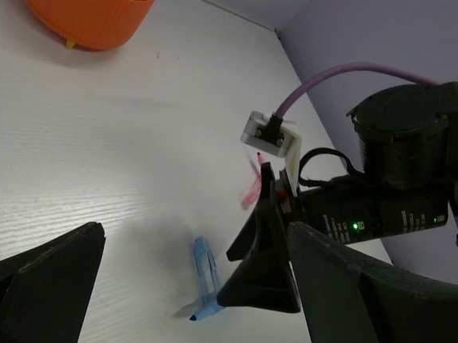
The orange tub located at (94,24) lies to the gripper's left.
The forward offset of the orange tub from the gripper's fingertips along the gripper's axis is 28.6cm.
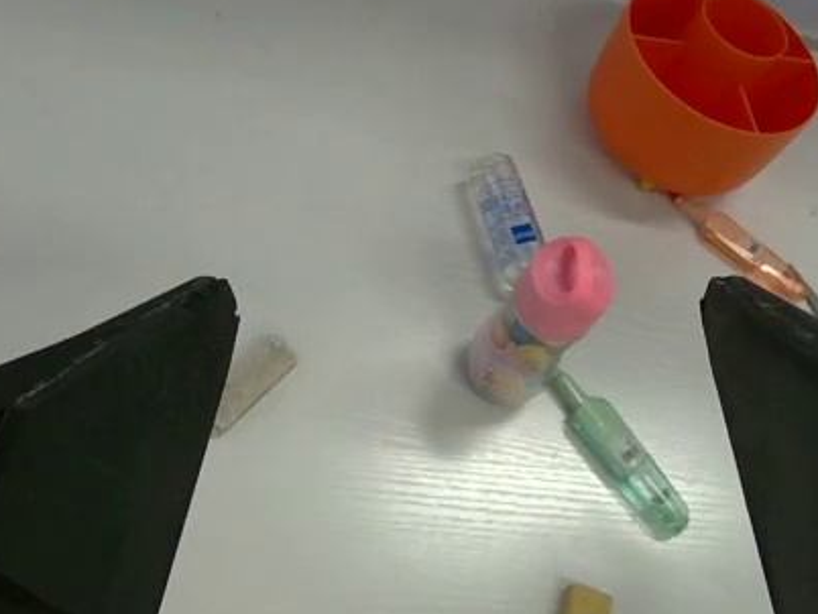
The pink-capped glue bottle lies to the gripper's right.
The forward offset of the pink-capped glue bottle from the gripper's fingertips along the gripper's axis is 11.0cm.
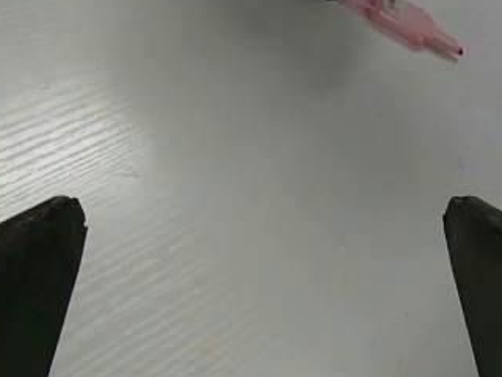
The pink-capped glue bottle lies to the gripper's right.
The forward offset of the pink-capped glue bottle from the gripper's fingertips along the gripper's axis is 25.9cm.
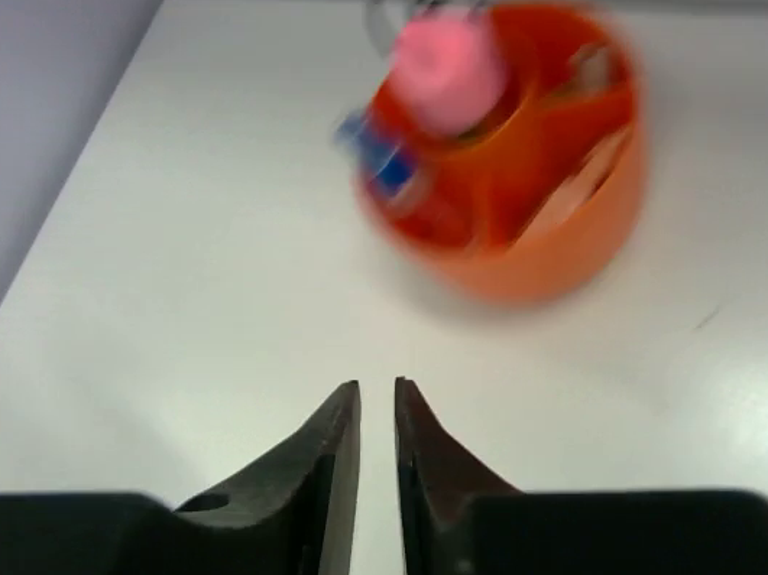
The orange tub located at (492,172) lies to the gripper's right.
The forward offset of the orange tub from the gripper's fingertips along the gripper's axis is 15.3cm.
